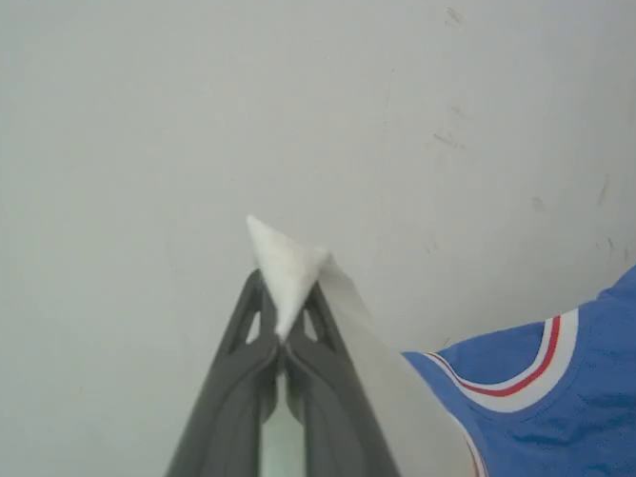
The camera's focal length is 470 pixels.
The plain pale wall at x=70, y=75 lies at roughly thirteen inches from the camera.
From the lens, pixel x=510, y=160 is about sixteen inches away.
Between pixel x=138, y=73 and pixel x=168, y=349, the one lying at greater depth is pixel x=168, y=349.
The distance between the lens and pixel x=507, y=183 is sixteen inches.
Pixel x=57, y=279 has a depth from the camera of fifteen inches.
From the lens, pixel x=461, y=149 is about fifteen inches away.
